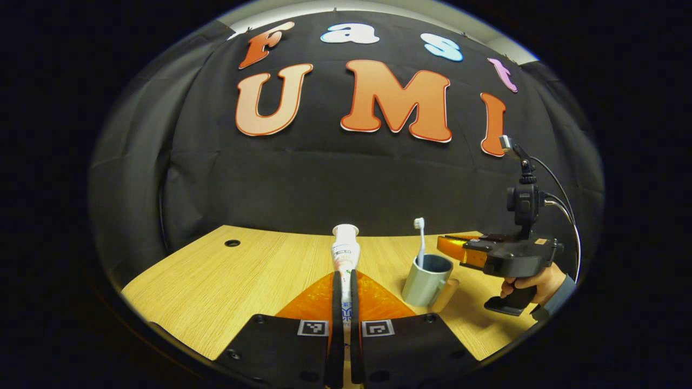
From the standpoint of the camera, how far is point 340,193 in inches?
22.66

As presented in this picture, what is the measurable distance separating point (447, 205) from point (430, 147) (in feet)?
0.875

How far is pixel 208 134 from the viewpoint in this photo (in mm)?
482

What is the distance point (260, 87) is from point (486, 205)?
108.9 cm

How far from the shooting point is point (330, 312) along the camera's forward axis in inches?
3.01

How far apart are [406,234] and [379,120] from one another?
1.569 ft

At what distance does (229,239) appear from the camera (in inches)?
19.18

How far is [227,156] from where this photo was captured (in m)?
0.520

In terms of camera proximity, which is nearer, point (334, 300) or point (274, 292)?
point (334, 300)

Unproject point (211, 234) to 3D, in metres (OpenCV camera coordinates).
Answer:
(-0.507, 0.153, 0.490)

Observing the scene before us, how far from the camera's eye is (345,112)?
48.3cm

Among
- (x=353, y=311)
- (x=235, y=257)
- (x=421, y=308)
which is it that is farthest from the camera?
(x=235, y=257)

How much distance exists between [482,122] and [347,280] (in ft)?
2.607

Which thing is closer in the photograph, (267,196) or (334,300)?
(334,300)

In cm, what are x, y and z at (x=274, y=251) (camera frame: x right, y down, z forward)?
(-21.5, 17.9, 46.4)

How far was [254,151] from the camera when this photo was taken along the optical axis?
520 mm

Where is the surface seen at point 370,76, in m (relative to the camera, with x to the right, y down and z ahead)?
(0.080, -0.459, 0.432)

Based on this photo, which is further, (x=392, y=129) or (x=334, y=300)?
(x=392, y=129)

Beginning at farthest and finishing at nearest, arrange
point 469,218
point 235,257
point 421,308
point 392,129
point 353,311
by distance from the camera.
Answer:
point 469,218
point 392,129
point 235,257
point 421,308
point 353,311

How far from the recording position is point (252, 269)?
1.163ft

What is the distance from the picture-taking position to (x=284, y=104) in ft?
1.534

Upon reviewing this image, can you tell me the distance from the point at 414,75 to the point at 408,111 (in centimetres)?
17.6

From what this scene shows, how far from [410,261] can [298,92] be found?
0.697 metres
